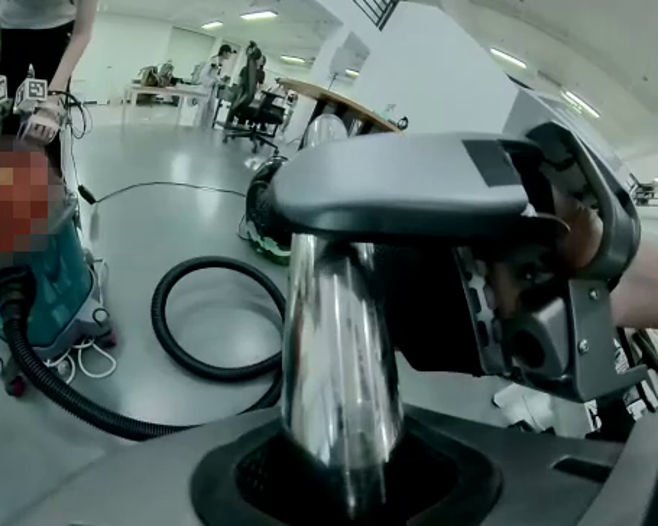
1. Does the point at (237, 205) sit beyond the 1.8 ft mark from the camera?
yes
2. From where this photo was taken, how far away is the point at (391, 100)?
approximately 11.6 ft
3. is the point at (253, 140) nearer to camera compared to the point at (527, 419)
no
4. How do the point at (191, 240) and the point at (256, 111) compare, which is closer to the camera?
the point at (191, 240)
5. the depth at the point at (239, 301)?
approximately 2.3 ft
